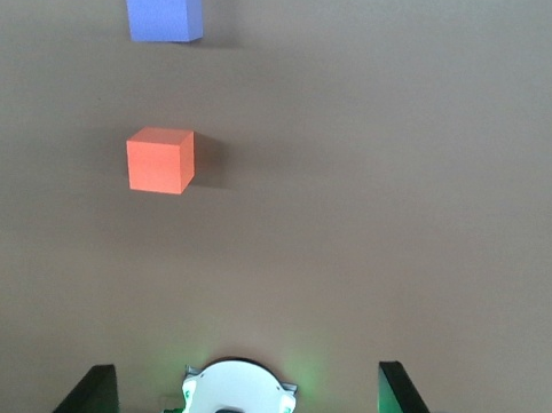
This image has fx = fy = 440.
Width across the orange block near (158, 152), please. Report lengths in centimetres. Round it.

Approximately 8 centimetres.

